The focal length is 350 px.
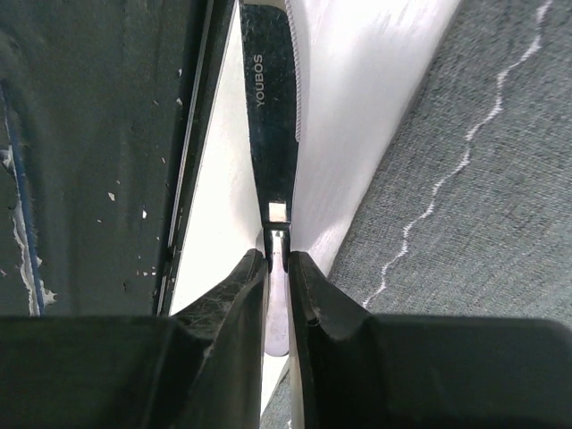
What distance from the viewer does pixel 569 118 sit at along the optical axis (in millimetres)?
108

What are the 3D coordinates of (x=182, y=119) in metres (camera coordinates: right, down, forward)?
(-0.035, -0.032, 0.123)

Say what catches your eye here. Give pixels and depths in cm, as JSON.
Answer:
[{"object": "knife", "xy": [271, 125], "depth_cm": 10.8}, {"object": "mat", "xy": [465, 178], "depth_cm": 12.4}]

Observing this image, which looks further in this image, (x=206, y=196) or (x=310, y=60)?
(x=206, y=196)

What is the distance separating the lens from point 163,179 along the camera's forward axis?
0.453ft

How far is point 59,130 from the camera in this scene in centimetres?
12.8

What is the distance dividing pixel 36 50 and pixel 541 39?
151 mm

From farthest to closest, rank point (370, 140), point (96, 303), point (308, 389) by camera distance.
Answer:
1. point (96, 303)
2. point (370, 140)
3. point (308, 389)

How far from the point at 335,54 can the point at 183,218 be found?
8.9 centimetres

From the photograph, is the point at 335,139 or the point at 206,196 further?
the point at 206,196

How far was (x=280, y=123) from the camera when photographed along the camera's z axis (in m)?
0.11

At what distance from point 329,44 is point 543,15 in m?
0.06

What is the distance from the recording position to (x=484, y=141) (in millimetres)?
115

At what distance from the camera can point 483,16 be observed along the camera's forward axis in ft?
0.31

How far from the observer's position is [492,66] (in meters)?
0.10

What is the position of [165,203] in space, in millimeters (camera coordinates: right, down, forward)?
(-49, -4, 145)

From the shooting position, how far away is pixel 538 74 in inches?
3.98
